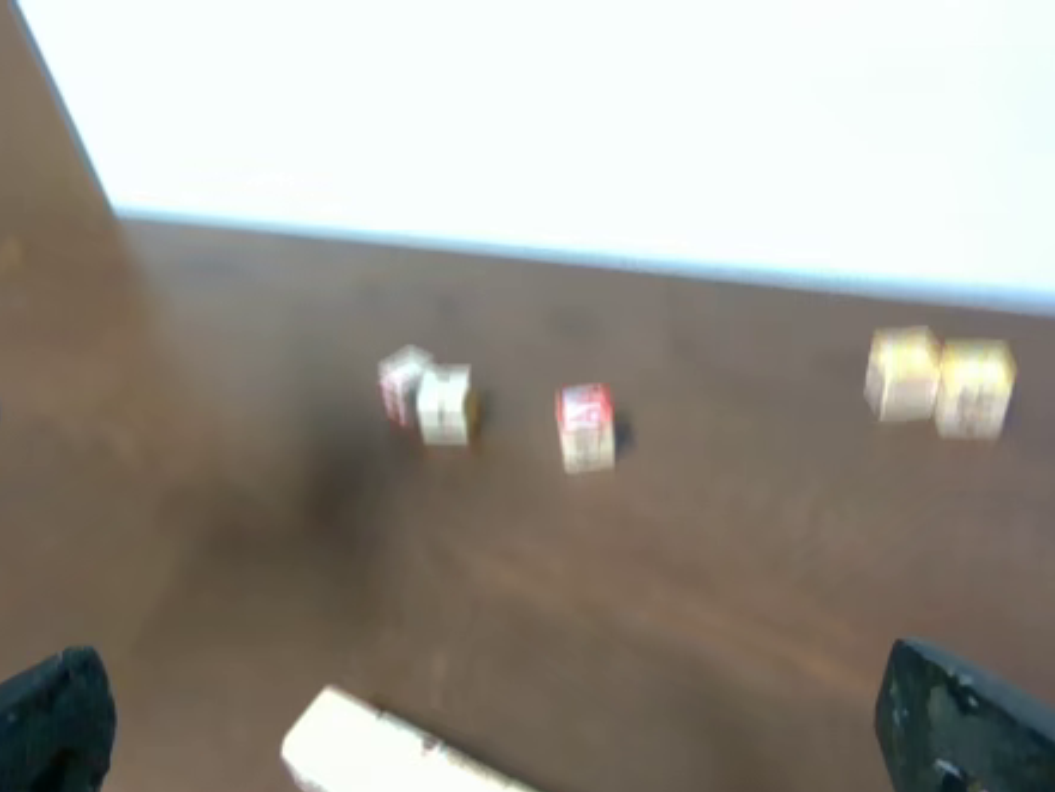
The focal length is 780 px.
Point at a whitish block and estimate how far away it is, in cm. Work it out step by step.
Pixel: (903, 355)
Endpoints: (867, 374), (938, 374)
Apparent size = 938 - 867 = 71 px
Real size ~ 3.6 cm
Depth = focal length * real size / apparent size = 780 * 3.6 / 71 = 39.5 cm
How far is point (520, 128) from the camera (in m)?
0.609
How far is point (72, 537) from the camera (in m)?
0.490
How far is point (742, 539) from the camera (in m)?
0.387
